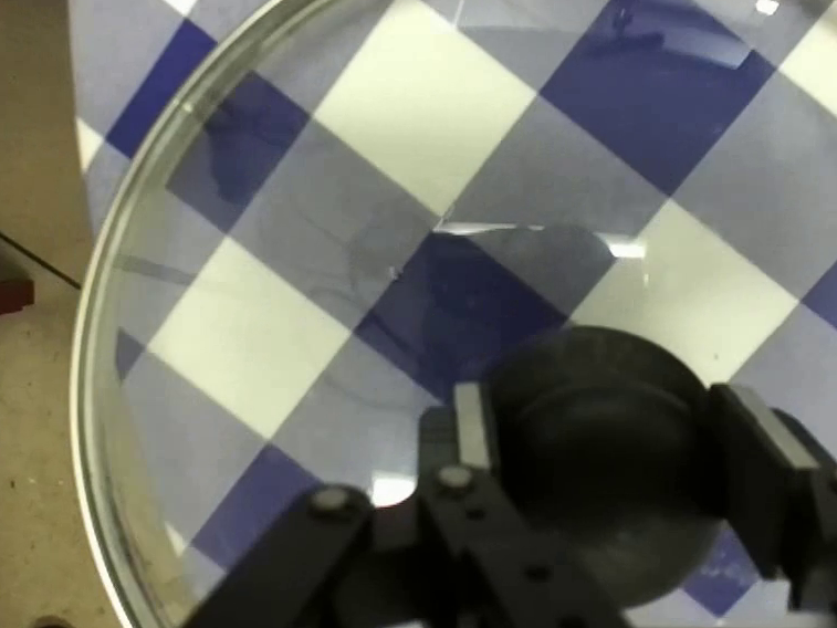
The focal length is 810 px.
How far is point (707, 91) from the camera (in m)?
0.21
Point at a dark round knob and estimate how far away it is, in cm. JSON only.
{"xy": [603, 472], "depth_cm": 15.1}
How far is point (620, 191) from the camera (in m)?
0.21
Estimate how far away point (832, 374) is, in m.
0.22
